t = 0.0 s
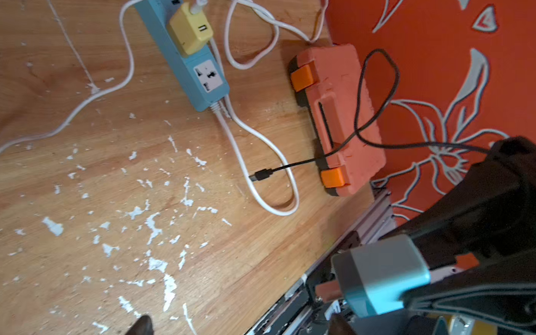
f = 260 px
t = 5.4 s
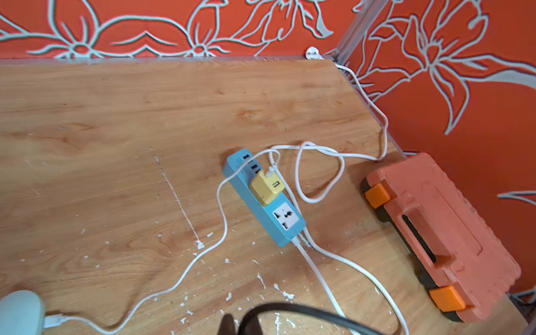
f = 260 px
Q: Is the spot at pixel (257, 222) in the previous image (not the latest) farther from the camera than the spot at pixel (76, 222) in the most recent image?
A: Yes
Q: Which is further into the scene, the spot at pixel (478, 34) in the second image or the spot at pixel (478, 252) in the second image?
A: The spot at pixel (478, 34) in the second image
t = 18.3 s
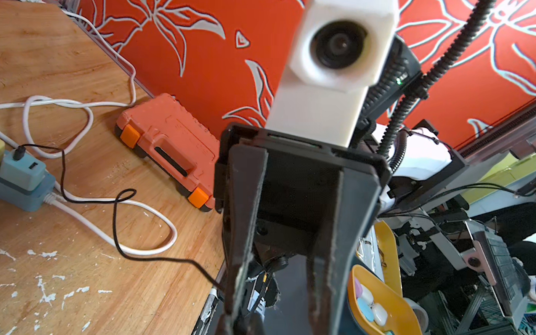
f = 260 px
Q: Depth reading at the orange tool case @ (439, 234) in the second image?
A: Approximately 48.3 centimeters
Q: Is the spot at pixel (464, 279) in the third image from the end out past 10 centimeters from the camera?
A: Yes
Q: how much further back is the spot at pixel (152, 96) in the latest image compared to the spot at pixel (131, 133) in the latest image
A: Approximately 20.9 centimeters
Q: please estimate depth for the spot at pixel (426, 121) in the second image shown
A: Approximately 70.6 centimeters
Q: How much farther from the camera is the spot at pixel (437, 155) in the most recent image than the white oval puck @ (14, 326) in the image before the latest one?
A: 18.2 centimeters
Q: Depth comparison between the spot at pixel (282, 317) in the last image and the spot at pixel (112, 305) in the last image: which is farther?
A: The spot at pixel (282, 317) in the last image
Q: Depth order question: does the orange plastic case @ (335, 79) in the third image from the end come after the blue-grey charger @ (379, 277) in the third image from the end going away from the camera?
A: Yes
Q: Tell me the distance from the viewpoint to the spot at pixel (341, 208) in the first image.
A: Approximately 57.9 centimeters
